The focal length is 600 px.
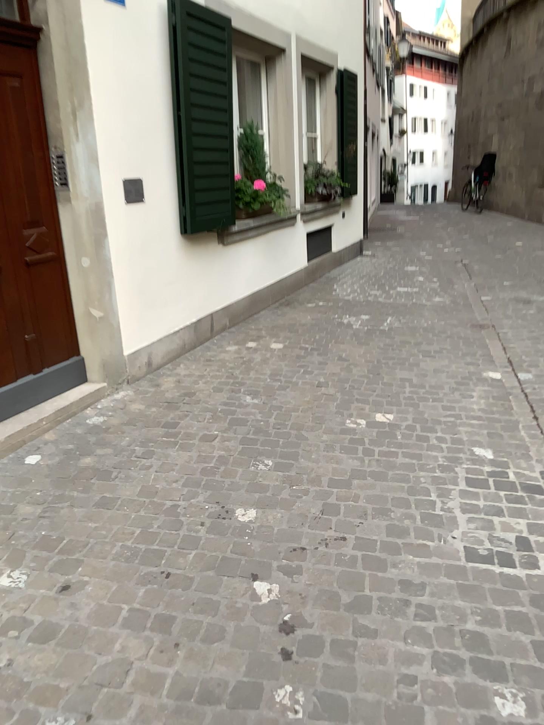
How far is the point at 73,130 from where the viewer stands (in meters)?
3.36

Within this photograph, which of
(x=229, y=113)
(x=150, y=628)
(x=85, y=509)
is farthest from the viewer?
(x=229, y=113)

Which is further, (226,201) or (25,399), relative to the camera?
(226,201)

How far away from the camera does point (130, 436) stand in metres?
3.20

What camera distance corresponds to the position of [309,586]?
2.12 m

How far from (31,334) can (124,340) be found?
62 centimetres

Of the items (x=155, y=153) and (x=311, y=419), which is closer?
(x=311, y=419)

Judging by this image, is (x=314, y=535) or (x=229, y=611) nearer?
(x=229, y=611)

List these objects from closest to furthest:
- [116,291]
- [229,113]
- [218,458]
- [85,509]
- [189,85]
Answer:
[85,509]
[218,458]
[116,291]
[189,85]
[229,113]

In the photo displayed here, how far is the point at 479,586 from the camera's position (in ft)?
6.91

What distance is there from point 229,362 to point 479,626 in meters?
2.67

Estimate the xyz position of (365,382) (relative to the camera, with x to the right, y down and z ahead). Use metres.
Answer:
(0.60, 0.14, 3.95)

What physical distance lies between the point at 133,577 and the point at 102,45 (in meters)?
2.91

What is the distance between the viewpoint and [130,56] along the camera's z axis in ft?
12.0

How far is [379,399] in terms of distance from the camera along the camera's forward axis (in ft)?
12.1

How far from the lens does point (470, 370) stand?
4180 mm

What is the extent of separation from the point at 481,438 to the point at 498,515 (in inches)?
28.7

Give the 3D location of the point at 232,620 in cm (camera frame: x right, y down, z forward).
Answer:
(-13, 85, 197)

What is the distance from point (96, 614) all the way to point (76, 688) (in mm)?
287

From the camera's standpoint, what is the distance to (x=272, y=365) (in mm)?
4234

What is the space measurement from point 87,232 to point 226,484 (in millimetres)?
1751

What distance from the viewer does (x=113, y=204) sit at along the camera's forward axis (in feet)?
12.0

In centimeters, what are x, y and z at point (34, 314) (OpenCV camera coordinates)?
(-134, -26, 339)
